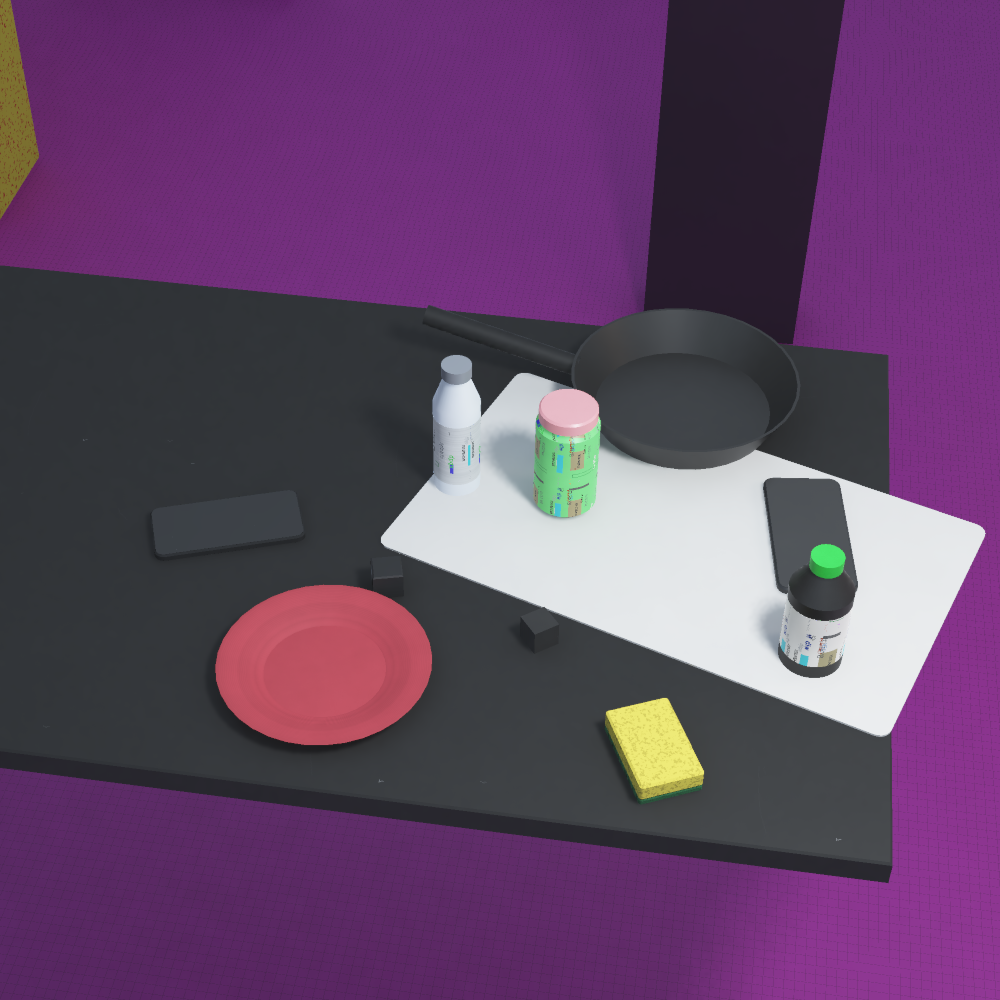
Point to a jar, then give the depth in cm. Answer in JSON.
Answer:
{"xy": [566, 453], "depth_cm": 176.8}

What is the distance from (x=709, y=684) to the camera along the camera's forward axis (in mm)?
1675

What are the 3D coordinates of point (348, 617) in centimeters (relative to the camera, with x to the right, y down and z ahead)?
(-14.2, 11.0, 172.0)

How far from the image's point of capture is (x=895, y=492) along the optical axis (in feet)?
10.017

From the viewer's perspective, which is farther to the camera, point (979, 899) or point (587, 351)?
point (979, 899)

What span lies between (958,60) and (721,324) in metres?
2.383

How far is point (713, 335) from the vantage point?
2.013m

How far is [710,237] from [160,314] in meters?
1.386

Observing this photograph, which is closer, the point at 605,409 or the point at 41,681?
the point at 41,681

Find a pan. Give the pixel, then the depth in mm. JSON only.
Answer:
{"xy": [667, 381], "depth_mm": 1987}

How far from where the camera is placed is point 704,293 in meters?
3.294

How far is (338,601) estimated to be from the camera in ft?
5.674

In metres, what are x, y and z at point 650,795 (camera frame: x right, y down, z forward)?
(0.128, 0.252, 1.567)

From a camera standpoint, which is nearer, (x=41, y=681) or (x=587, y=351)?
(x=41, y=681)

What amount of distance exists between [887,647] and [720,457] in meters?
0.274

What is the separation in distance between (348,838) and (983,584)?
1.092m

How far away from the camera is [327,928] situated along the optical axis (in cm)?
241.3

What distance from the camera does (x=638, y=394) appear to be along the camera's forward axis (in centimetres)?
197.0

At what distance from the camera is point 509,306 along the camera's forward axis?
11.216ft
